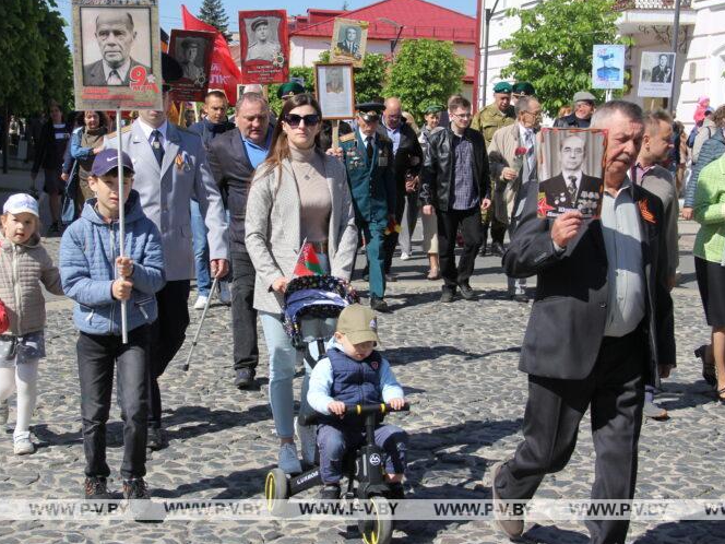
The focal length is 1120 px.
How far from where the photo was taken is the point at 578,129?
170 inches

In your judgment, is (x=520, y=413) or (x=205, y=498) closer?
(x=205, y=498)

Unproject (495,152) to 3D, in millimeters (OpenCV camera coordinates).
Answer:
(1556, -1403, 13130)

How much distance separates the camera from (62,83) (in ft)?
121

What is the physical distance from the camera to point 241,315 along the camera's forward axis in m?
7.60

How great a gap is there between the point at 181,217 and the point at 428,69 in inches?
2067

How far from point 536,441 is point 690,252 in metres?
12.7

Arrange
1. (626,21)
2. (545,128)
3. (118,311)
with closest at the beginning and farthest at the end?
(545,128) < (118,311) < (626,21)

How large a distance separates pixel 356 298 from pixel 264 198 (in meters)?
0.77

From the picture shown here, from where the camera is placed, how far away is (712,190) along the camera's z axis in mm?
7791

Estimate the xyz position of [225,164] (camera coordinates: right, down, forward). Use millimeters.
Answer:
(-928, -728, 7555)

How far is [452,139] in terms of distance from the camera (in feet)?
38.3

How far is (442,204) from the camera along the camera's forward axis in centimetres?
1160

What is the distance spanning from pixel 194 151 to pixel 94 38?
3.88ft

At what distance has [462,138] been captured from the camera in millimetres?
11655

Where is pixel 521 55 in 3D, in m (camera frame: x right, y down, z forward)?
(4.04, -5.51, 28.43)

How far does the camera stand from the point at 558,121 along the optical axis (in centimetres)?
1234

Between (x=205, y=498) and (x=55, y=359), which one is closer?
(x=205, y=498)

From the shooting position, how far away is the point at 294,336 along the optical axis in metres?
5.40

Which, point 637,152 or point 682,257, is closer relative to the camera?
point 637,152

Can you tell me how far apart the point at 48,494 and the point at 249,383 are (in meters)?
2.32

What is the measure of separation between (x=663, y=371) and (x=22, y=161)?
46.3m

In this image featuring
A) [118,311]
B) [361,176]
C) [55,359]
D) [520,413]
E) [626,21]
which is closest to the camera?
[118,311]
